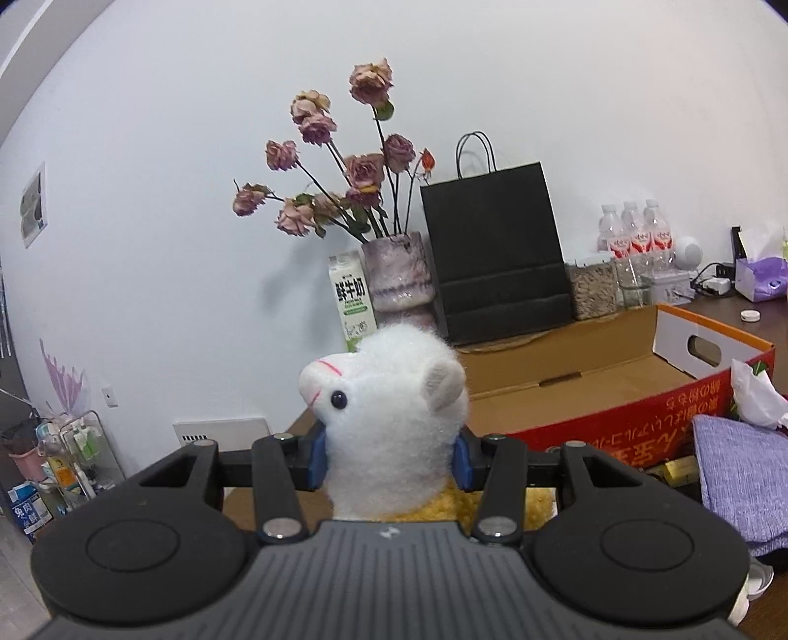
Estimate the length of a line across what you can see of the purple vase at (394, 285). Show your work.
Real span ≈ 13.0 cm
Edges: (369, 290), (431, 278)
Span in the image = √((431 - 369)² + (290 - 278)²) = 63 px
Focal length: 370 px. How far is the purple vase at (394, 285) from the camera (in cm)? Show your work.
Depth = focal length × real span / span in the image = 370 × 13.0 / 63 = 76.3 cm
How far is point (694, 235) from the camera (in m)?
0.658
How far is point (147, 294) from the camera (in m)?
1.021
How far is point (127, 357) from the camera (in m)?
1.111
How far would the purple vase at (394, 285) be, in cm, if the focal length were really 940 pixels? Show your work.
Depth = focal length × real span / span in the image = 940 × 13.0 / 63 = 194.0 cm
